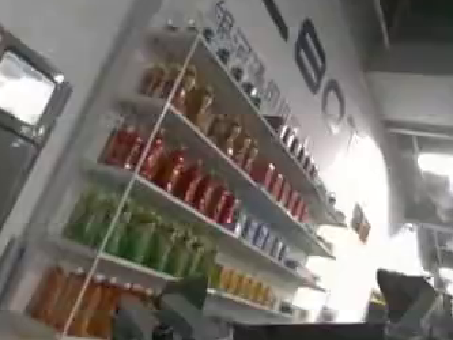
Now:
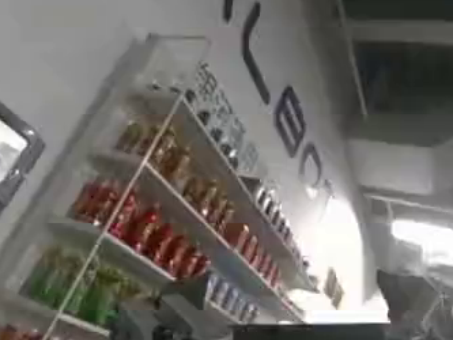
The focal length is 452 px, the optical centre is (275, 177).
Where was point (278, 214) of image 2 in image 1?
[302, 151]
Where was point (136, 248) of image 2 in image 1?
[167, 189]
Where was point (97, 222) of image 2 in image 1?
[127, 165]
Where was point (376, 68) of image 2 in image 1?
out of view
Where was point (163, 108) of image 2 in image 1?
[181, 49]
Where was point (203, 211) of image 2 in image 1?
[229, 151]
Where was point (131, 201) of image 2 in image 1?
[158, 144]
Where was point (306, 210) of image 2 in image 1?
[331, 146]
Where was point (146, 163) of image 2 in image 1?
[169, 106]
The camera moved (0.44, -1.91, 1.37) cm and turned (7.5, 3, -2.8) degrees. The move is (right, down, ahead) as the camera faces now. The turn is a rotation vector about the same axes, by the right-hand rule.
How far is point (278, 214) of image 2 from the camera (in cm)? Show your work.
In image 1: (302, 151)
Lens distortion: small
With the camera's turn undone = (302, 151) rotated by (-7.5, -3, 2.8) degrees = (278, 211)
Shift in y = 211 - 214 = -3 px, too small to triangulate
Depth ~ 339.0 cm
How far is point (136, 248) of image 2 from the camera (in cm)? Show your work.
In image 1: (167, 189)
Lens distortion: small
With the camera's turn undone = (167, 189) rotated by (-7.5, -3, 2.8) degrees = (138, 243)
Shift in y = 243 - 248 = -5 px, too small to triangulate
Depth ~ 201.9 cm
